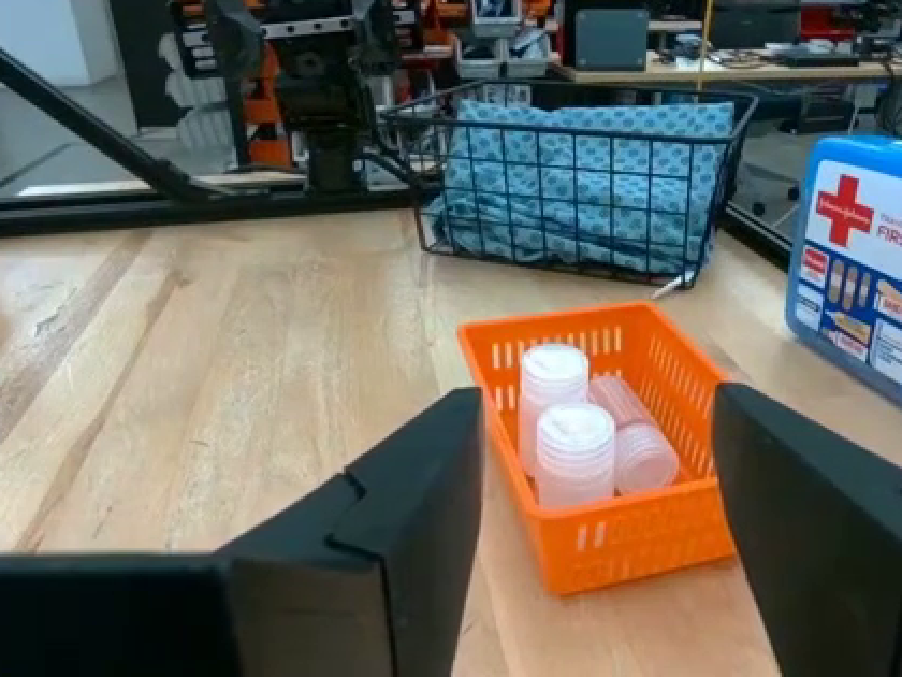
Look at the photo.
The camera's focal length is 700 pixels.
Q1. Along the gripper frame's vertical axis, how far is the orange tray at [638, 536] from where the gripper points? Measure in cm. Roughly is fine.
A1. 12 cm down

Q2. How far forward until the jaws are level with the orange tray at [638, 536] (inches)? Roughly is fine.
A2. about 5 in

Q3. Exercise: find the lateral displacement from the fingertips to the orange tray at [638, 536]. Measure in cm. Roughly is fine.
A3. 3 cm to the right

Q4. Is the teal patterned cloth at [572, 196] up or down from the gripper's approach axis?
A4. down

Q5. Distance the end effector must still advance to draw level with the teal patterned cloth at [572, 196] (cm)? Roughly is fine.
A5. about 44 cm

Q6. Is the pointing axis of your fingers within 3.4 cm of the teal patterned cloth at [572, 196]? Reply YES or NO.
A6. NO

